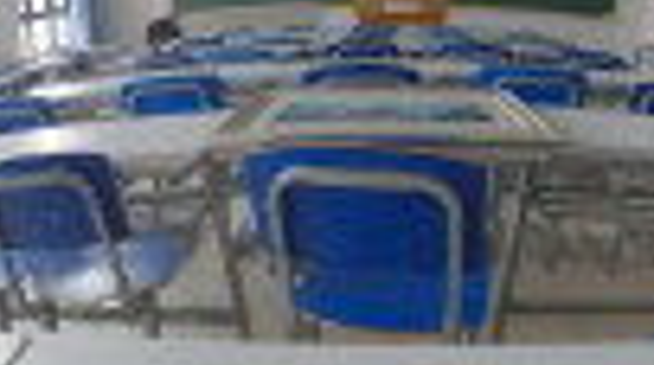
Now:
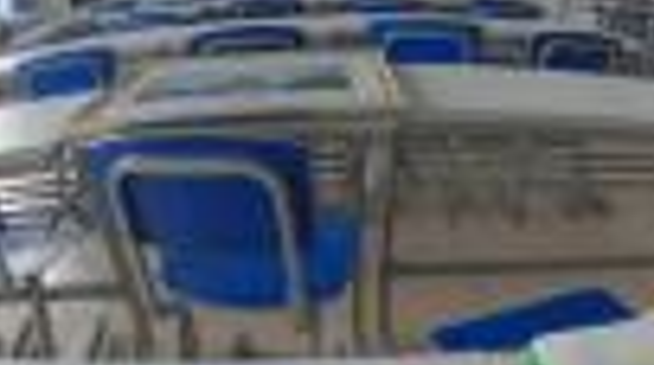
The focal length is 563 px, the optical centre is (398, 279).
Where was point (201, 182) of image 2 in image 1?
[371, 197]
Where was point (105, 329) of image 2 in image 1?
hidden
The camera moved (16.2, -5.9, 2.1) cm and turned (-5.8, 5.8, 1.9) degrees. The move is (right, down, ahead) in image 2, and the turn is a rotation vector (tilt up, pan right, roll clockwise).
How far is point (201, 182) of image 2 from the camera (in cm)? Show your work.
Same point in image 1: (371, 197)
Lens distortion: too large to triangulate
Depth by eye ≈ 79.0 cm
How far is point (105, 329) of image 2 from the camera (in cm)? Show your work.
Same point in image 1: hidden, so can't triangulate
Depth by eye ≈ 157.2 cm
